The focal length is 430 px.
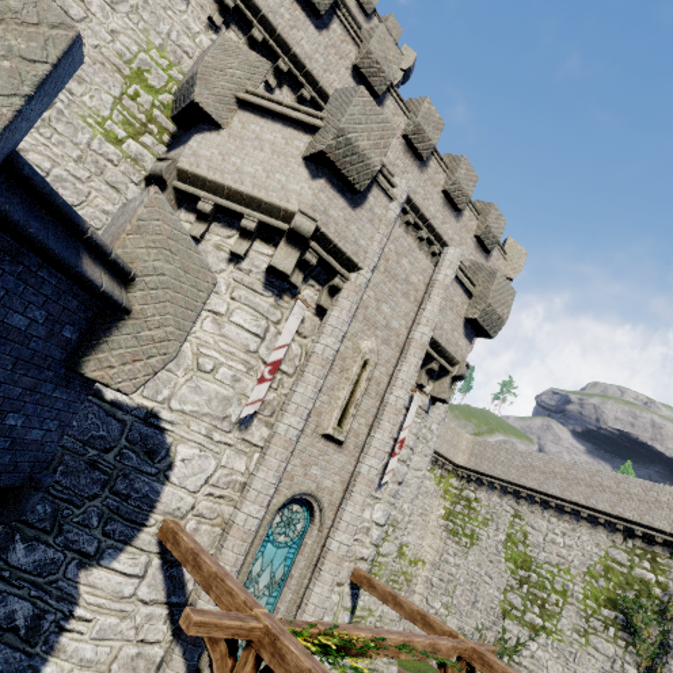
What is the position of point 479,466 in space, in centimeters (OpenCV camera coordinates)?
(1119, 1013, 3356)

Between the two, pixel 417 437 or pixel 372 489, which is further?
pixel 417 437

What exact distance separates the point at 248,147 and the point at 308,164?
142 cm

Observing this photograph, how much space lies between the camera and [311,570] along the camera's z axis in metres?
10.6

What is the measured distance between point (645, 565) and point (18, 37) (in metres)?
33.2

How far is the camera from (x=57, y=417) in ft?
15.9

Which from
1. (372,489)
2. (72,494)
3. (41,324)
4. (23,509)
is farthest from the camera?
(372,489)

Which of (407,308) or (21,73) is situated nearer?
(21,73)

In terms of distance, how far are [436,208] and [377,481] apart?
1140 centimetres

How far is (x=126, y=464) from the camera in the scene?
323 inches

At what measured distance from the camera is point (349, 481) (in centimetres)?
1125

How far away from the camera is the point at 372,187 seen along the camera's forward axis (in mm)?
10572

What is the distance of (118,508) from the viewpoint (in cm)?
798

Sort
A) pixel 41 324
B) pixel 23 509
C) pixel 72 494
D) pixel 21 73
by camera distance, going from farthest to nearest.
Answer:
pixel 72 494 → pixel 23 509 → pixel 41 324 → pixel 21 73

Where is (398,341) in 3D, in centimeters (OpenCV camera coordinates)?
(175, 15, 1220)

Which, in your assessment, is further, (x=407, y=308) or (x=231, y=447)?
(x=407, y=308)

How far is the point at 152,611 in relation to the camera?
8.13 m

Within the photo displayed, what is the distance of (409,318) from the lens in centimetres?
1246

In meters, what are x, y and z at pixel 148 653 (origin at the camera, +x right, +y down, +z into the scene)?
(-3.52, 5.97, 8.12)

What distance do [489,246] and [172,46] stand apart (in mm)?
14796

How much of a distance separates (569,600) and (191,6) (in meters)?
34.0

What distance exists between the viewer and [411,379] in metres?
11.8

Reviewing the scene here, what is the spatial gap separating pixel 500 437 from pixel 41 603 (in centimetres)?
7482
